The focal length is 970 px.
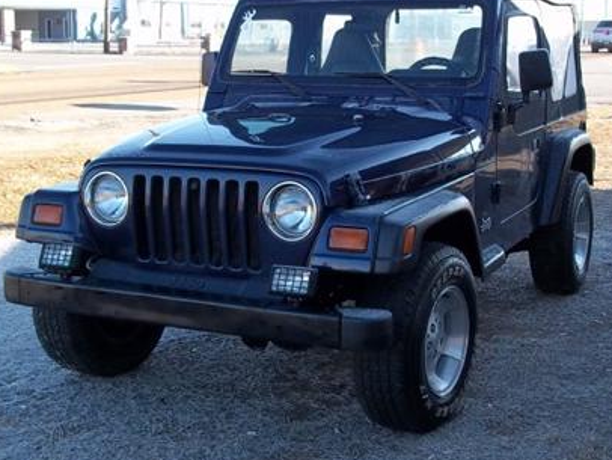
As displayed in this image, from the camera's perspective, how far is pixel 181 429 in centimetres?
444

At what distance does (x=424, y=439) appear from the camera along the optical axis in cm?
423

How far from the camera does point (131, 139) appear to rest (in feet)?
15.0

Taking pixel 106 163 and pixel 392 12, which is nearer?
pixel 106 163

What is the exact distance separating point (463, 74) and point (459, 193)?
0.80 metres

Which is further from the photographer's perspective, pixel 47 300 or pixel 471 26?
pixel 471 26

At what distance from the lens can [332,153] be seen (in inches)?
162

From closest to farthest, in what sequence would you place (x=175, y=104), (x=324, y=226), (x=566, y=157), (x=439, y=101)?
(x=324, y=226) → (x=439, y=101) → (x=566, y=157) → (x=175, y=104)

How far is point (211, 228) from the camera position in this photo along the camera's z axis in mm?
4116

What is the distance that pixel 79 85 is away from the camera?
26783 millimetres

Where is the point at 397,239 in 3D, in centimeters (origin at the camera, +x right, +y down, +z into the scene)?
(35, 3, 378)

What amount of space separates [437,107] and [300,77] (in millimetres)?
850

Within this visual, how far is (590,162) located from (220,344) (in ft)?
10.00

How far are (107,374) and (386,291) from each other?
68.3 inches

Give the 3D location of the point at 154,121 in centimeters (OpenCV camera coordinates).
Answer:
(-260, -186, 1652)

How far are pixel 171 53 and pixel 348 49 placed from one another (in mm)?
50672

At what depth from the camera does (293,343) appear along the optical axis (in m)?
3.88

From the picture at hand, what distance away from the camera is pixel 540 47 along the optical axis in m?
5.80

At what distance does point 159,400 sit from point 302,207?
1439 mm

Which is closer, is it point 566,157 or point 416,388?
point 416,388

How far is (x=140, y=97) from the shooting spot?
22.3m

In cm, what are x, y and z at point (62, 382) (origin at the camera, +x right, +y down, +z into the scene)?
(-126, 79, 503)

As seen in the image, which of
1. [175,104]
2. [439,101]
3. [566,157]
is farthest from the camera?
[175,104]
